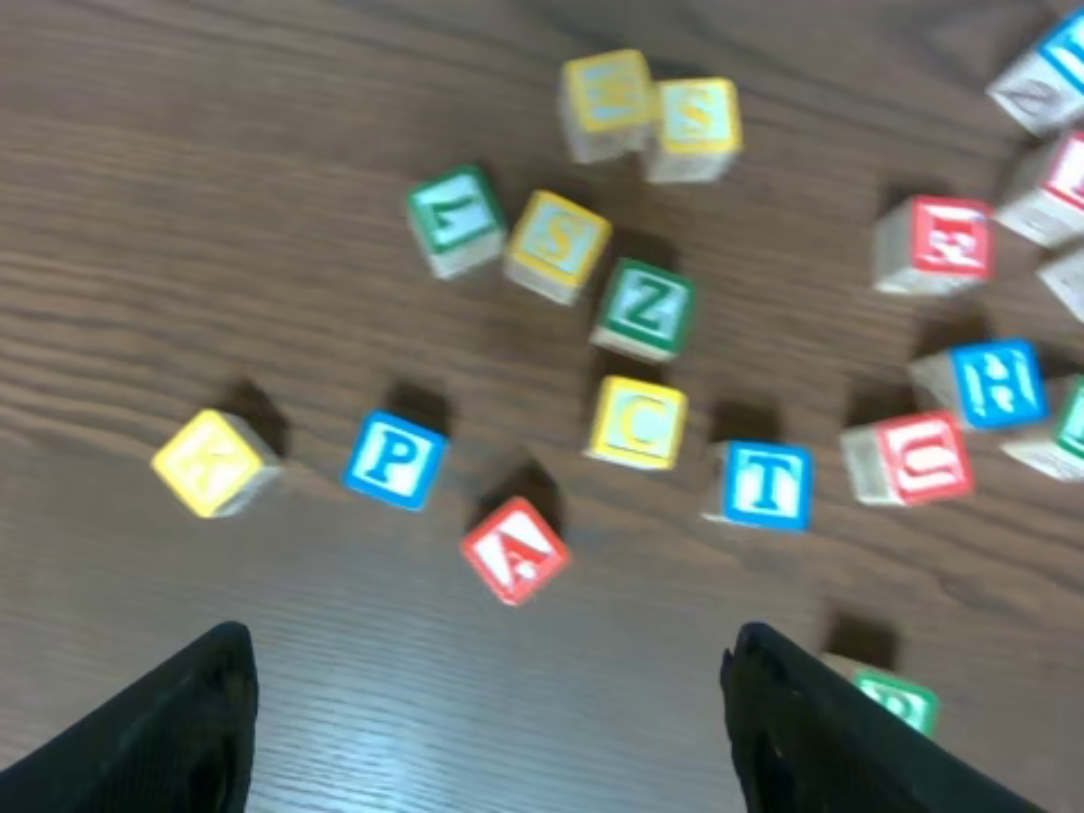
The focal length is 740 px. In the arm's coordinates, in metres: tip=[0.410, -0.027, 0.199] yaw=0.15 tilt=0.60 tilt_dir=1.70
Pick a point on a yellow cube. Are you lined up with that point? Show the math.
Yellow cube: pixel (637, 439)
Where the gripper would land if lowered straight down: (474, 569)
Error right in the picture ≈ 0.061 m
Error up in the picture ≈ 0.047 m
Picture right, in the arm's axes = (cos(yaw), sin(yaw)) = (cos(0.15), sin(0.15)) = (0.989, 0.149)
Picture up, in the arm's axes = (-sin(yaw), cos(yaw)) = (-0.149, 0.989)
Move = error right × picture right + error up × picture up = 0.061 × (0.989, 0.149) + 0.047 × (-0.149, 0.989) = (0.053, 0.056) m
New position = tip + move = (0.410, -0.027) + (0.053, 0.056) = (0.463, 0.029) m
Distance to move = √(0.053² + 0.056²) = 0.077 m
Lined up (within 0.02 m)? 0.077 ≥ 0.02, so no
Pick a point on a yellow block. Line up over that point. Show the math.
Yellow block: pixel (606, 77)
Where the gripper would land if lowered straight down: (474, 569)
Error right in the picture ≈ 0.050 m
Error up in the picture ≈ 0.192 m
Picture right, in the arm's axes = (cos(yaw), sin(yaw)) = (cos(0.15), sin(0.15)) = (0.989, 0.149)
Picture up, in the arm's axes = (-sin(yaw), cos(yaw)) = (-0.149, 0.989)
Move = error right × picture right + error up × picture up = 0.050 × (0.989, 0.149) + 0.192 × (-0.149, 0.989) = (0.021, 0.197) m
New position = tip + move = (0.410, -0.027) + (0.021, 0.197) = (0.431, 0.170) m
Distance to move = √(0.021² + 0.197²) = 0.198 m
Lined up to begin with (within 0.02 m)? 0.198 ≥ 0.02, so no
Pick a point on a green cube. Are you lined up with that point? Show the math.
Green cube: pixel (647, 315)
Where the gripper would land if lowered straight down: (474, 569)
Error right in the picture ≈ 0.065 m
Error up in the picture ≈ 0.095 m
Picture right, in the arm's axes = (cos(yaw), sin(yaw)) = (cos(0.15), sin(0.15)) = (0.989, 0.149)
Picture up, in the arm's axes = (-sin(yaw), cos(yaw)) = (-0.149, 0.989)
Move = error right × picture right + error up × picture up = 0.065 × (0.989, 0.149) + 0.095 × (-0.149, 0.989) = (0.050, 0.104) m
New position = tip + move = (0.410, -0.027) + (0.050, 0.104) = (0.460, 0.077) m
Distance to move = √(0.050² + 0.104²) = 0.115 m
Lined up (within 0.02 m)? 0.115 ≥ 0.02, so no
